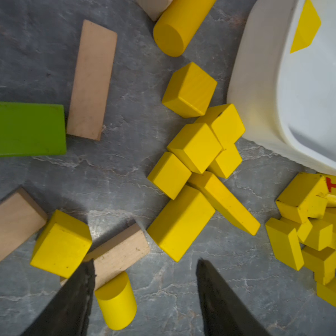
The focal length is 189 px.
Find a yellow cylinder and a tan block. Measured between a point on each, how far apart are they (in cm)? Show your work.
Yellow cylinder: pixel (117, 303), depth ≈ 15.1 cm
Tan block: pixel (119, 249), depth ≈ 16.2 cm
Offset across the image ≈ 3.5 cm
Depth offset = 16.2 − 15.1 = 1.1 cm
Straight-line distance = √(offset across the image² + depth offset²) = √(3.5² + 1.1²) = 3.7 cm
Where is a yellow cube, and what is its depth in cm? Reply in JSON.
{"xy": [60, 244], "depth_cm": 12.8}
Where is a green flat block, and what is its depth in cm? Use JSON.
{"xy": [2, 129], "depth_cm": 10.8}
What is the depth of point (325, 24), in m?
0.224
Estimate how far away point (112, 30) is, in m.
0.150
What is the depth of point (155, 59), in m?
0.167
